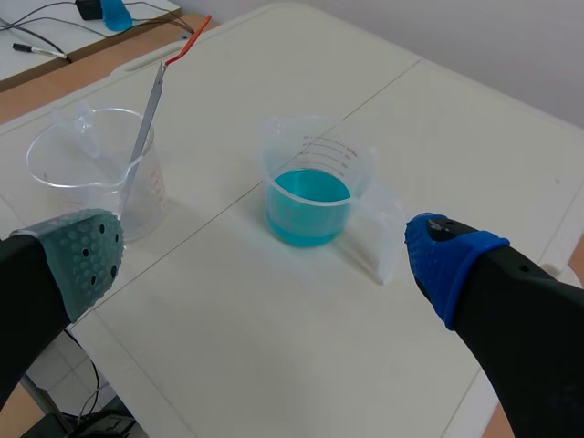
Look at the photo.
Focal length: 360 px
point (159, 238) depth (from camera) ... 32.7 centimetres
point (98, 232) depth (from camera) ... 9.9 centimetres
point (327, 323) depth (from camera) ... 29.0 centimetres
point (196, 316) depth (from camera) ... 28.8 centimetres
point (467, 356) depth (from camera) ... 27.9 centimetres
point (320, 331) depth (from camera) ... 28.6 centimetres
